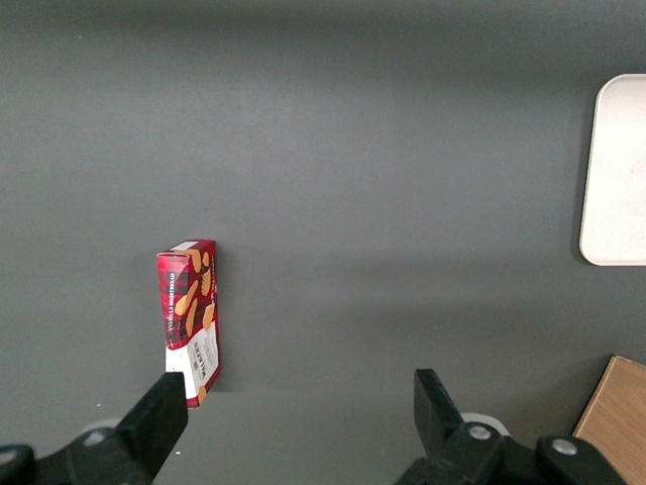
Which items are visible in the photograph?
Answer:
Red snack box, pale tray, wooden piece, black gripper fingers
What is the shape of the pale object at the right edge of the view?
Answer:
It appears to be a rectangle with rounded corners.
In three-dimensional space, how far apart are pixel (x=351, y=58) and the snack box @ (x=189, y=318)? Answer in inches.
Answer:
15.3 in
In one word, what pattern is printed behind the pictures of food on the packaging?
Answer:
Plaid
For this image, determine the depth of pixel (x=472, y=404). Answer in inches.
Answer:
23.7 in
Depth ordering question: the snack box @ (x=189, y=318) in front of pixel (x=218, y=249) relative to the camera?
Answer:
yes
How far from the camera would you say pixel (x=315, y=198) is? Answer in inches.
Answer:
21.1 in
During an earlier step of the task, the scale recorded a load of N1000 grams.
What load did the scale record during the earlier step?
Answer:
The scale recorded a load of N1000 grams.
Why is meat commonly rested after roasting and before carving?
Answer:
Resting allows the meat to retain more of its juices when it is carved.
